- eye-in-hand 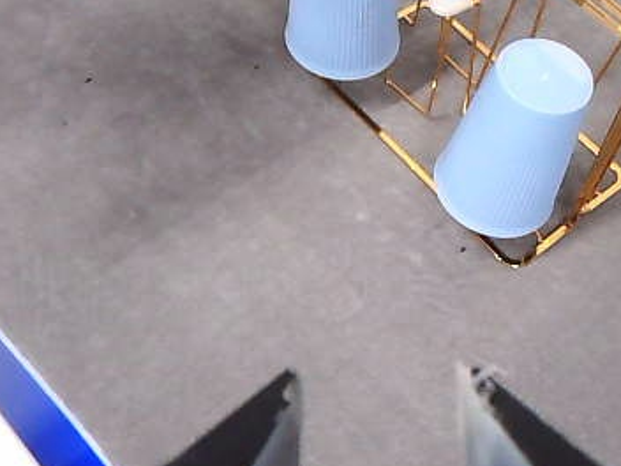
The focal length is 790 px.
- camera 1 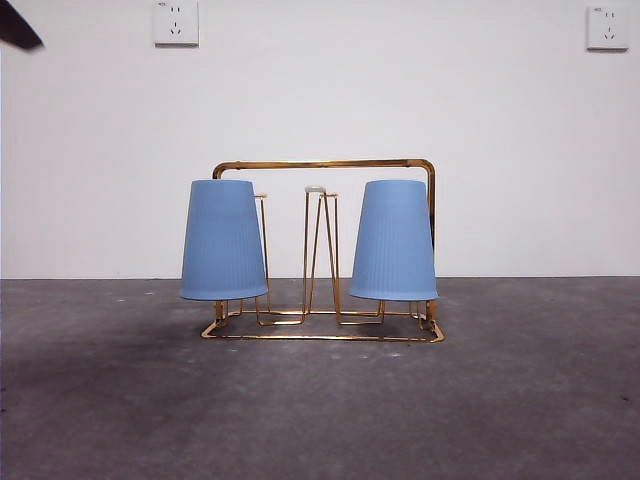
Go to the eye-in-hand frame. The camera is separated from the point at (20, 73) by 59.6 centimetres.
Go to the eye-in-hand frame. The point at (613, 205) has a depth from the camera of 55.6 centimetres.
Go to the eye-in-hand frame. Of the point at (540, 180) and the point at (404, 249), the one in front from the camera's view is the point at (540, 180).
